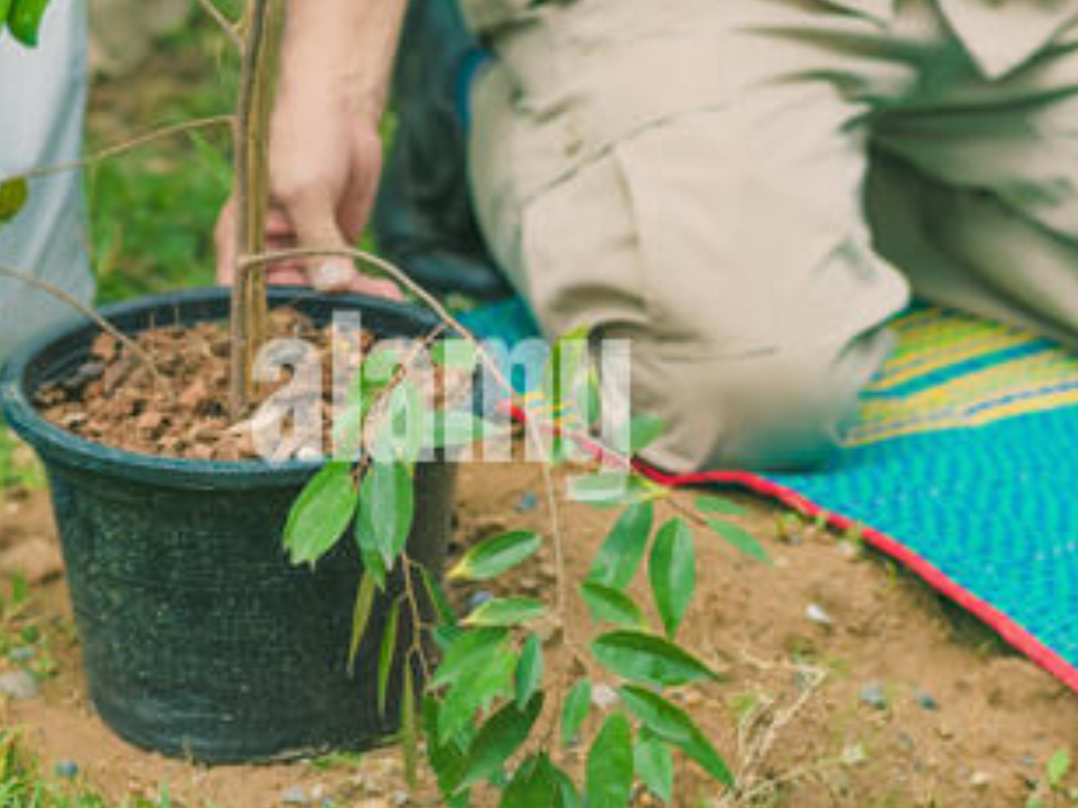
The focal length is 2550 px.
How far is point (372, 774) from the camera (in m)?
1.531
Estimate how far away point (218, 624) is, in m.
1.487
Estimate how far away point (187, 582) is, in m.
1.476
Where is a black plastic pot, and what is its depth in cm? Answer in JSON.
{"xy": [215, 571], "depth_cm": 146.9}
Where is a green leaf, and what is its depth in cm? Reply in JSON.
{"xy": [610, 778], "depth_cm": 124.9}
